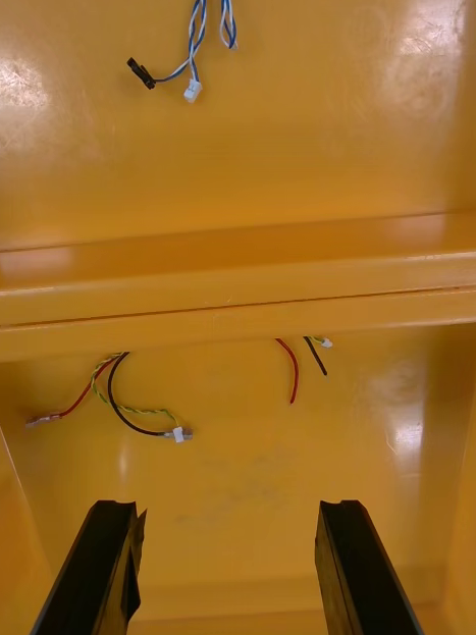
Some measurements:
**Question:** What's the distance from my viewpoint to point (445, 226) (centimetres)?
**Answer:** Maybe 18.9 cm.

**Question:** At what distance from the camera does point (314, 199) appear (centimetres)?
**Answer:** The depth is 20.7 cm.

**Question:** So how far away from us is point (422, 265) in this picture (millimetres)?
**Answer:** I'd say 155 mm.

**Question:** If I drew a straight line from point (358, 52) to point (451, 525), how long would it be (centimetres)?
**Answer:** Just about 31.2 cm.

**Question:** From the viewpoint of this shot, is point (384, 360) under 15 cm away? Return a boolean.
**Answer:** False

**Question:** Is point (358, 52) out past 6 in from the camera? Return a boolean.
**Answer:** True

